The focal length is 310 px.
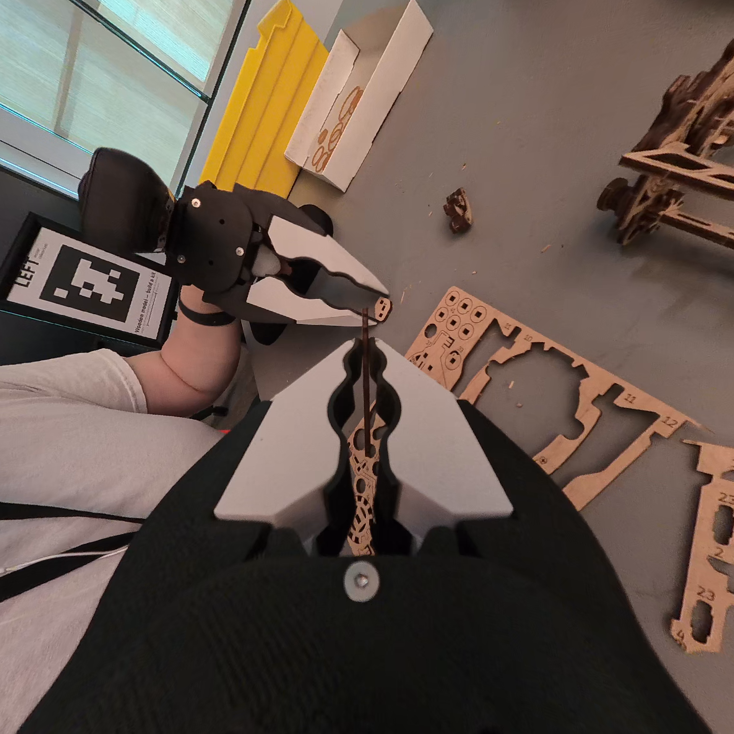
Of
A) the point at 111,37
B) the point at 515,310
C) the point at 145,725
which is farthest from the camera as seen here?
the point at 111,37

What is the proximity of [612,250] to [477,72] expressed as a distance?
0.673ft

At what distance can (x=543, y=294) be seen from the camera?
0.534 ft

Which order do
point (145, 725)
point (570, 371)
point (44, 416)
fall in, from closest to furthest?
point (145, 725)
point (570, 371)
point (44, 416)

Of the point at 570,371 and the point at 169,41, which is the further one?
the point at 169,41

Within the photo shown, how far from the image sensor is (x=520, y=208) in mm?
185

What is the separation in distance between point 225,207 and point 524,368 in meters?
0.223

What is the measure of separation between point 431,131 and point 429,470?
0.998 ft

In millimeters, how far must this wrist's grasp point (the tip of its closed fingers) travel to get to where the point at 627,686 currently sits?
131

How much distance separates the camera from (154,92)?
2050mm

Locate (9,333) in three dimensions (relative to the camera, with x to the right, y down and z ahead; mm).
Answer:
(-1455, -136, 1253)

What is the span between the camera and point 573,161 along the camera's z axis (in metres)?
0.168

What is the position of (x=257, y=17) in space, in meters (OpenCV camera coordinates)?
(-0.711, -2.261, 1.992)

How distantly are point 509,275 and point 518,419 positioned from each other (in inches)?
3.29

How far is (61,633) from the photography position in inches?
8.91

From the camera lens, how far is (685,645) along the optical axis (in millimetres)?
99

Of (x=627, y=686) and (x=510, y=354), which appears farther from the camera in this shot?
(x=510, y=354)

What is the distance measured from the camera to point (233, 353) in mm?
420

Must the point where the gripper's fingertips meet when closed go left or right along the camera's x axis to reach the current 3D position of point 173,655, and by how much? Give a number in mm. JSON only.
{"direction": "left", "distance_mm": 25}

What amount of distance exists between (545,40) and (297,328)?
0.306 meters

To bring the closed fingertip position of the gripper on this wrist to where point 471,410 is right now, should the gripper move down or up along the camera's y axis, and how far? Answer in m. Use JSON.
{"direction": "down", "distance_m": 0.026}

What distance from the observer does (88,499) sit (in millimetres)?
283

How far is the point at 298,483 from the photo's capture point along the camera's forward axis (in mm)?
70

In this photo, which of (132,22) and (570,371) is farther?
(132,22)

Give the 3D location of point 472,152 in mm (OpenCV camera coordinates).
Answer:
(77, -157, 226)

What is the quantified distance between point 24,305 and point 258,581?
0.923m

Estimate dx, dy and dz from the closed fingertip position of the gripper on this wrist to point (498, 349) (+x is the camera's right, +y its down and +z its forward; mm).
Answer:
(73, 4, 14)
